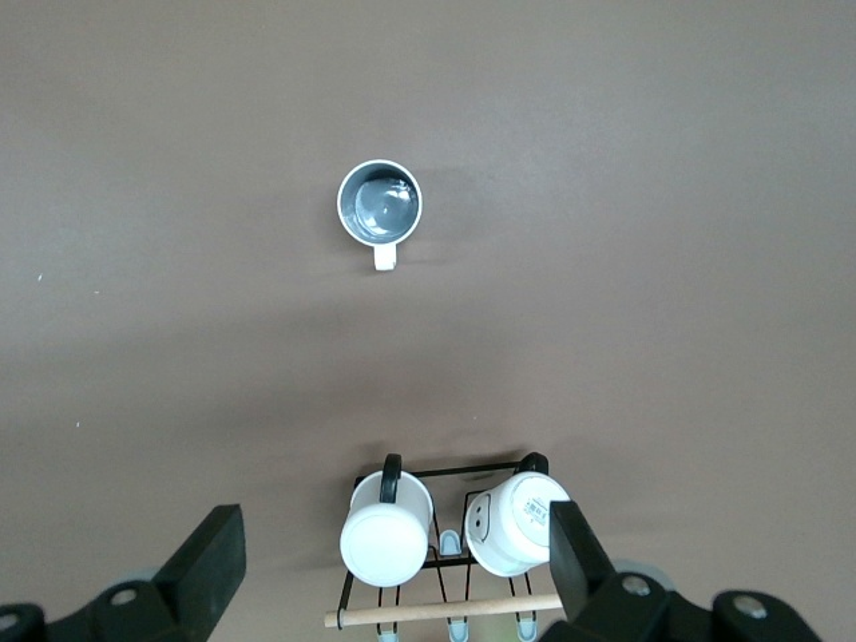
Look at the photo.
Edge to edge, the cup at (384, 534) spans 7 cm.
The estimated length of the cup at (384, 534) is 11 cm.
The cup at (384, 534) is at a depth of 44 cm.
